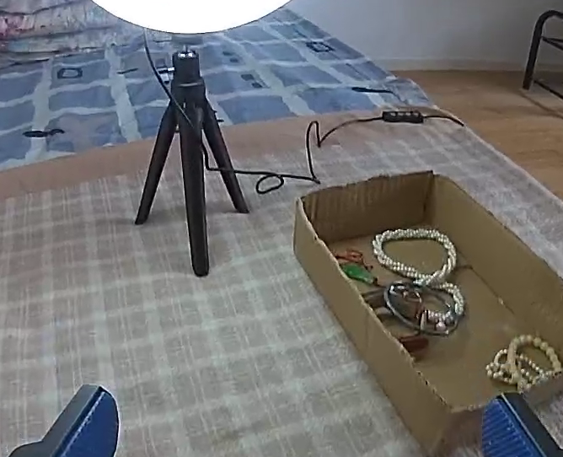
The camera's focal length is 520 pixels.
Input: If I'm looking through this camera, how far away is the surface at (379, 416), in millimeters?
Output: 361 mm
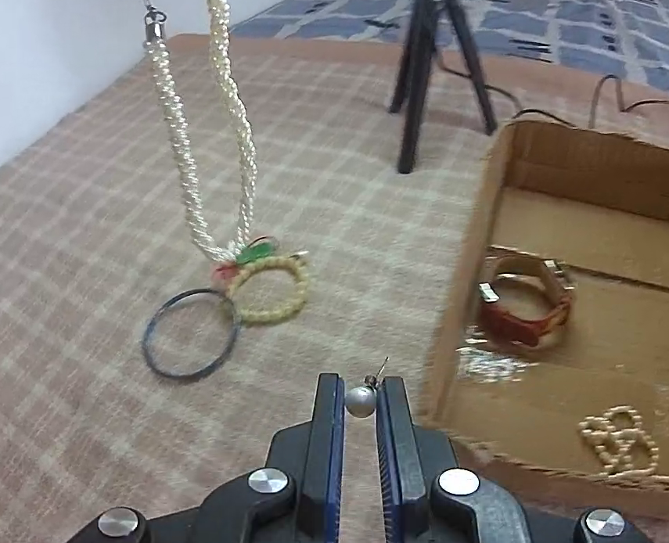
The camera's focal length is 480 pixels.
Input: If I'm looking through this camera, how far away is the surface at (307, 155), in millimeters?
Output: 448 mm
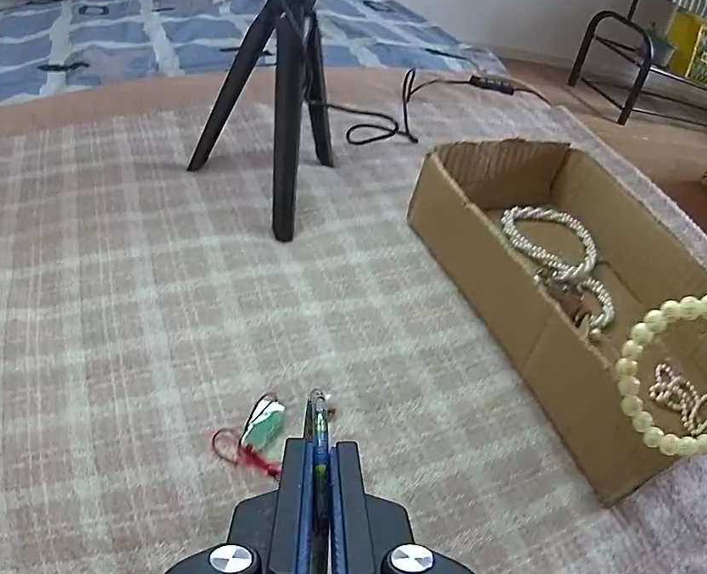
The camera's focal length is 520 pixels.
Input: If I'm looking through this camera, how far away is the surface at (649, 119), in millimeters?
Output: 1919 mm
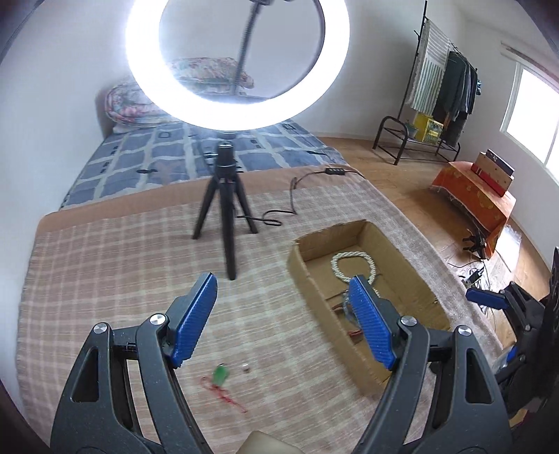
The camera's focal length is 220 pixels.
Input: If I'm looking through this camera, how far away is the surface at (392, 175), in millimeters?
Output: 1509 mm
